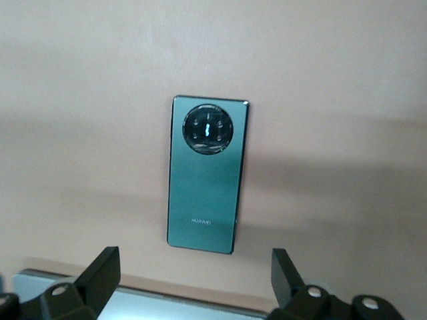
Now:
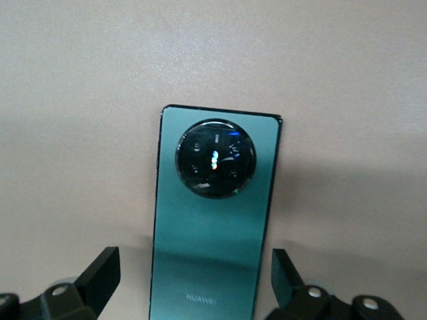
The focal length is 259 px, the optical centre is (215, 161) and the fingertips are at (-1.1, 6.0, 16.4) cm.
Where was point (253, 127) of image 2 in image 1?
[231, 109]
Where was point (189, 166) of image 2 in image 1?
[191, 134]
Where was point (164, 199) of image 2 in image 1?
[175, 158]
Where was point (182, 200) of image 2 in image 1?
[187, 157]
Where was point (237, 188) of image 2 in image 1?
[221, 147]
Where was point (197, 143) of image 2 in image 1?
[196, 119]
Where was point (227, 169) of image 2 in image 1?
[215, 135]
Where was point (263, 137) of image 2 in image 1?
[237, 116]
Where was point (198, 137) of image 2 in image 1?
[196, 116]
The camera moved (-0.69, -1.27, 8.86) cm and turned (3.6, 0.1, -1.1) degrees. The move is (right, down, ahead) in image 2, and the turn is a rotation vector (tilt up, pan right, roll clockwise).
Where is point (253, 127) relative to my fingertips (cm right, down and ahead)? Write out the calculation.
Same point in image 1: (231, 109)
Lens distortion: small
With the camera's turn undone = (231, 109) rotated by (-3.6, -0.1, 1.1) degrees = (231, 126)
Disparity in x = 231 - 253 = -22 px
Pixels from centre = 231 - 215 = 16 px
Depth = (focal length * move right - pixels from centre * move ahead) / disparity = (259 * (-0.69) - 16 * 8.86) / (-22) = (-178.71 - 141.76) / (-22) = -320.47 / (-22) = 14.6 cm
Right of the camera = (x - centre x) * depth / focal length = (253 - 215) * 14.6 / 259 = 2.1 cm
Down from the camera = (y - centre y) * depth / focal length = (127 - 161) * 14.6 / 259 = -1.9 cm
From the fingertips = (right, down, depth) - fingertips = (2.1, -1.9, 14.6) - (-1.1, 6.0, 16.4) = (3.2, -7.9, -1.8) cm
Is that point where the fingertips would close? no
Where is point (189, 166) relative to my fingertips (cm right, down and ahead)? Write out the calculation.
Same point in image 1: (191, 134)
Lens distortion: small
With the camera's turn undone = (191, 134) rotated by (-3.6, -0.1, 1.1) degrees = (191, 150)
Disparity in y = 150 - 166 = -16 px
Pixels from centre = 150 - 161 = -11 px
Depth = (focal length * move down - pixels from centre * move ahead) / disparity = (259 * (-1.27) - (-11) * 8.86) / (-16) = (-328.93 - (-97.46)) / (-16) = -231.47 / (-16) = 14.5 cm
Right of the camera = (x - centre x) * depth / focal length = (189 - 215) * 14.5 / 259 = -1.5 cm
Down from the camera = (y - centre y) * depth / focal length = (166 - 161) * 14.5 / 259 = 0.3 cm
From the fingertips = (right, down, depth) - fingertips = (-1.5, 0.3, 14.5) - (-1.1, 6.0, 16.4) = (-0.4, -5.7, -1.9) cm
Is that point where the fingertips would close? no
